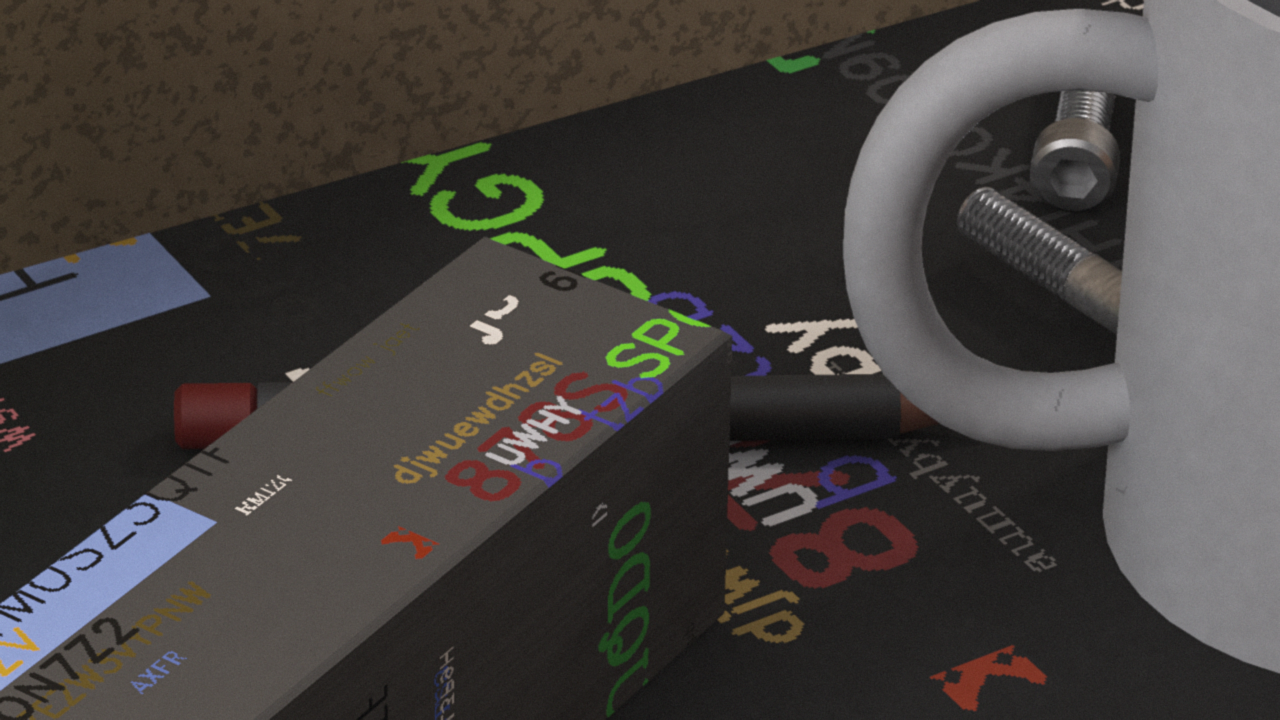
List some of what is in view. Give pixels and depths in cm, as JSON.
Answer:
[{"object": "bolt", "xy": [1077, 153], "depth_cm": 72.3}]

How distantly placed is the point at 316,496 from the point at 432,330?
0.037m

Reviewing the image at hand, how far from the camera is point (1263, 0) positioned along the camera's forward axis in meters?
0.654

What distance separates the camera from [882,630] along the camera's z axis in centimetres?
64.9

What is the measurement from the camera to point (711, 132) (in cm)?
74.6

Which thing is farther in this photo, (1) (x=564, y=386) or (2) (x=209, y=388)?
(2) (x=209, y=388)

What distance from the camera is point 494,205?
2.394 ft

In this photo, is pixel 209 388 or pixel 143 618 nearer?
pixel 143 618

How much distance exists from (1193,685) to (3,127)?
0.601 ft

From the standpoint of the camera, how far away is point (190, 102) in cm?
71.4

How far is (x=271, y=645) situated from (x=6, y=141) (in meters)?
0.151

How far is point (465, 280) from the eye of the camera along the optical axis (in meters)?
0.634

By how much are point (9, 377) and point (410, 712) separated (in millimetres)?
125

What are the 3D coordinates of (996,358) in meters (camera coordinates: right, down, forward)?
(0.049, 0.000, 0.700)

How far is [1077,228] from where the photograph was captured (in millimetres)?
727

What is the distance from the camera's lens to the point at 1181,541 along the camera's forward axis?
2.111ft

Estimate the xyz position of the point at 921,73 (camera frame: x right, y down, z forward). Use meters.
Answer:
(0.034, -0.035, 0.620)
